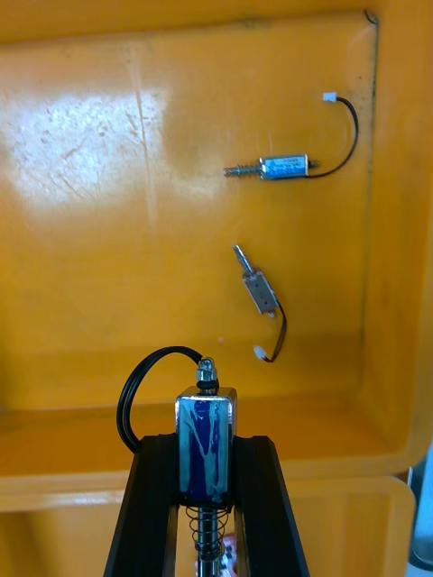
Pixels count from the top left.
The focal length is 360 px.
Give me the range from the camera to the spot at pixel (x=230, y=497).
Approximately 3.6 inches.

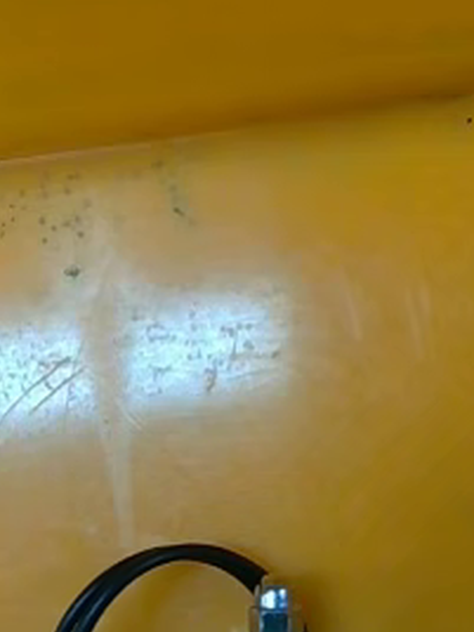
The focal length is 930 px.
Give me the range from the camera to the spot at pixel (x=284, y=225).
Approximately 4.5 inches.

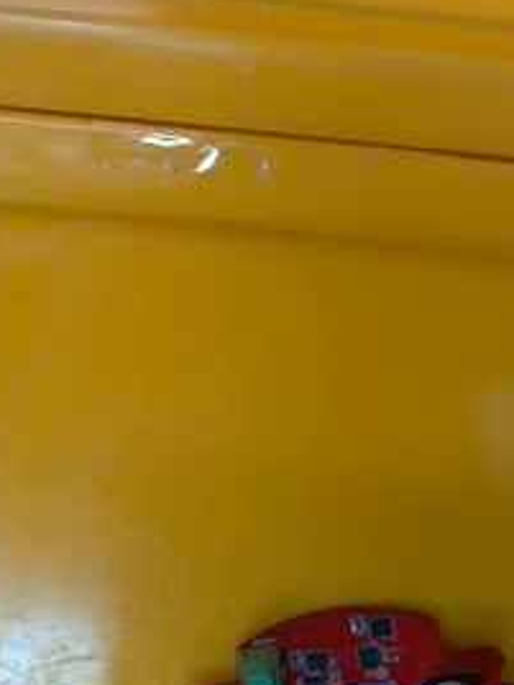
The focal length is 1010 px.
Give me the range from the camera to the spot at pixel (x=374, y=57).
Approximately 6.3 inches.

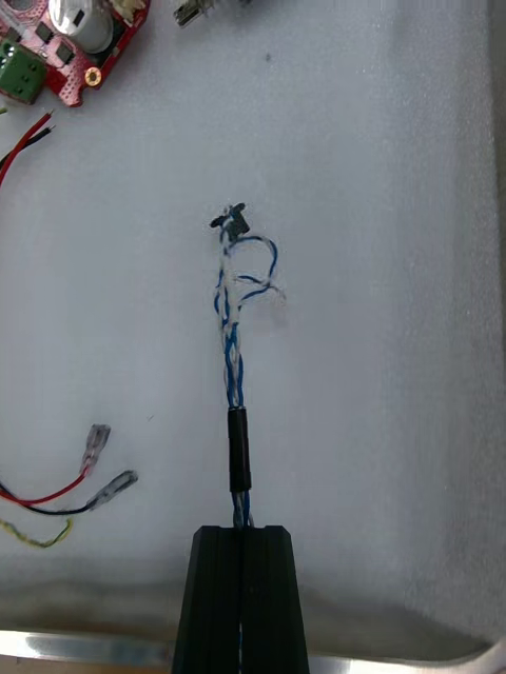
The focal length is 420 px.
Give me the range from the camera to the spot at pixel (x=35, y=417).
Approximately 6.8 inches.

